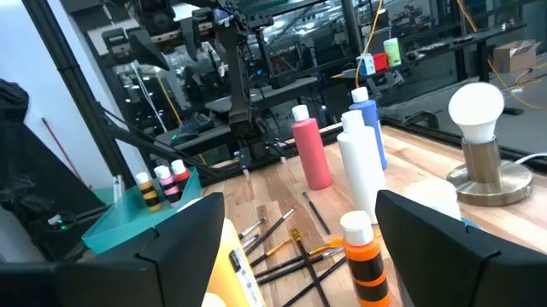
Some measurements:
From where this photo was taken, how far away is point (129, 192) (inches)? 28.1 in
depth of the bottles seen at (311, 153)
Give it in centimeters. 52.8 cm
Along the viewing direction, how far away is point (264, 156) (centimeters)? 77.3 cm
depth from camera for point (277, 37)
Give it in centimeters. 327.0 cm
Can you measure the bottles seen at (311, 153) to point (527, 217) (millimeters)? 319 mm
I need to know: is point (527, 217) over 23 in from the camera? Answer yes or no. no
